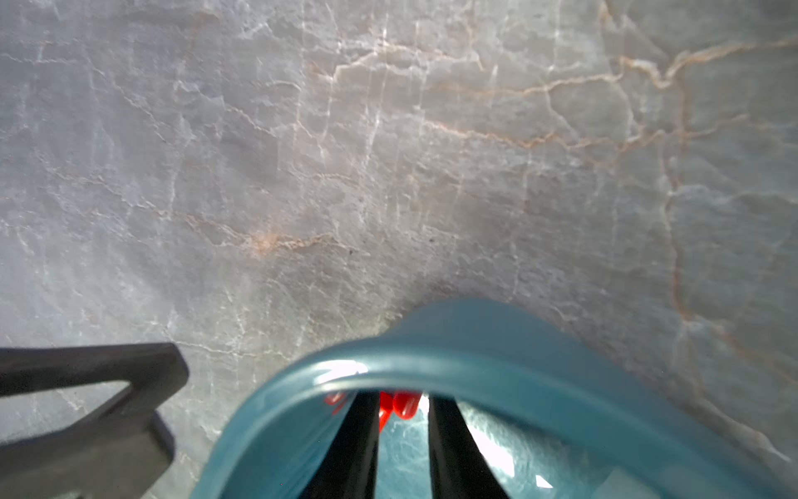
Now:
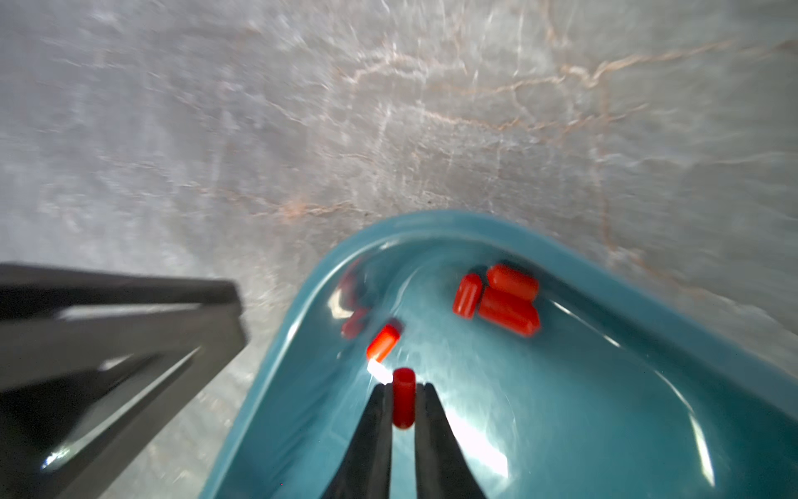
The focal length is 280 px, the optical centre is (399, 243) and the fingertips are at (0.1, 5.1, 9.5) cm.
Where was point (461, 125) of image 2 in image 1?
[474, 140]
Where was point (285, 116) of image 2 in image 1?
[250, 124]
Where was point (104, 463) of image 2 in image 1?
out of view
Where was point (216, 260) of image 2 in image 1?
[177, 296]
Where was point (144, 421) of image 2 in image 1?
out of view
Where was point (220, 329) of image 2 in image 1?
[123, 454]
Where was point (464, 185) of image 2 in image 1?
[478, 220]
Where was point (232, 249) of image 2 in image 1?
[194, 284]
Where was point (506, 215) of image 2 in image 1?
[535, 263]
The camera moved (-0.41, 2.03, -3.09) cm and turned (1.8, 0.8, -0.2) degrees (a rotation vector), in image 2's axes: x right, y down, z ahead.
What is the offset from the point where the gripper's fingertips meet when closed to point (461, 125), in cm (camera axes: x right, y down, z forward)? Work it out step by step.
In image 1: (474, 140)
Lens distortion: small, but non-square pixels can throw off triangulation
Estimated depth ≈ 12.5 cm
Right of the camera ≈ 2.8 cm
Down from the camera ≈ -4.9 cm
Offset = (right, down, depth) - fingertips = (2.8, -4.9, 12.5) - (0.1, 5.1, 9.5) = (2.7, -10.0, 3.0) cm
Is that point where the fingertips would close? no
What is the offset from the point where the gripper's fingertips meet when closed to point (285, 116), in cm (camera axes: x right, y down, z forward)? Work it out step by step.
In image 1: (250, 124)
Lens distortion: small
Without the rotation = (250, 124) rotated by (-1.8, -0.8, 0.2) degrees = (247, 133)
Disparity in x = 247 - 285 = -38 px
Pixels from centre = 247 - 399 = -152 px
Depth = (focal length * move right - pixels from centre * move ahead) / disparity = (280 * (-0.41) - (-152) * (-3.09)) / (-38) = (-114.8 - 469.68) / (-38) = -584.48 / (-38) = 15.4 cm
Right of the camera ≈ -6.3 cm
Down from the camera ≈ -6.5 cm
Offset = (right, down, depth) - fingertips = (-6.3, -6.5, 15.4) - (0.1, 5.1, 9.5) = (-6.4, -11.6, 5.9) cm
Is that point where the fingertips would close? no
